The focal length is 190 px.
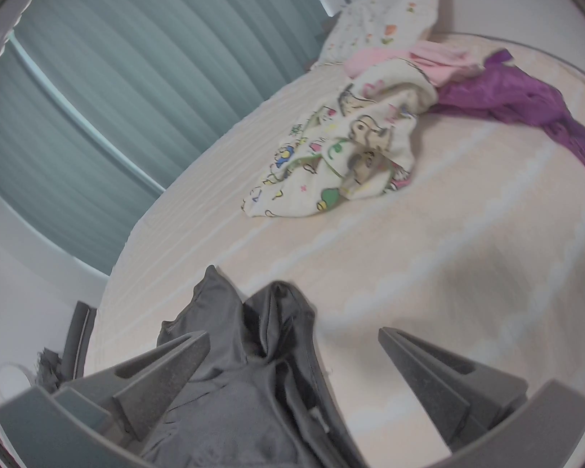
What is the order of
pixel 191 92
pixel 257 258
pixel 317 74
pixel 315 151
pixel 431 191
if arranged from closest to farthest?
pixel 431 191, pixel 315 151, pixel 257 258, pixel 317 74, pixel 191 92

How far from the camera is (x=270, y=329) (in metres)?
0.146

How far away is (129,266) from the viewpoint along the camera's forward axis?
24.91 inches

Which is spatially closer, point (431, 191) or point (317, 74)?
point (431, 191)

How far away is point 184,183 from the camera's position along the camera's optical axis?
0.787 m

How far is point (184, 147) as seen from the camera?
46.95 inches

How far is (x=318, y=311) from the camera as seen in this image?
5.87 inches

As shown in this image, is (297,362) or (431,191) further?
(431,191)

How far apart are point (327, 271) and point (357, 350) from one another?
7.1 cm

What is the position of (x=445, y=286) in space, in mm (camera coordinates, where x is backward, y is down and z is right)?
(-108, 36, 109)

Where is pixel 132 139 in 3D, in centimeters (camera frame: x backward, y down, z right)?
(-101.6, -70.5, -116.7)

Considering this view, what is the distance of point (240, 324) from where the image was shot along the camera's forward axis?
0.517 ft

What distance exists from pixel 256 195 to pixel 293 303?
163 mm

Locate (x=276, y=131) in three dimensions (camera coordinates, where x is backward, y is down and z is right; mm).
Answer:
(-464, -275, -43)

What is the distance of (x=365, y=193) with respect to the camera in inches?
7.28

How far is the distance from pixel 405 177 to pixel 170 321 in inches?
14.78

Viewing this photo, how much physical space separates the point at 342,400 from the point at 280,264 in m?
0.139

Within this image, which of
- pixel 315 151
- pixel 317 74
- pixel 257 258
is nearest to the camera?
pixel 315 151

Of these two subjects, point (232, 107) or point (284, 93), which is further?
point (232, 107)

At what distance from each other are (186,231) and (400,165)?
44.4 centimetres

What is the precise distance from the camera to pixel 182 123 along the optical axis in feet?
3.555

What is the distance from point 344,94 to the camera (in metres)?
0.150

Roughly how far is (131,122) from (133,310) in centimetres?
135.4
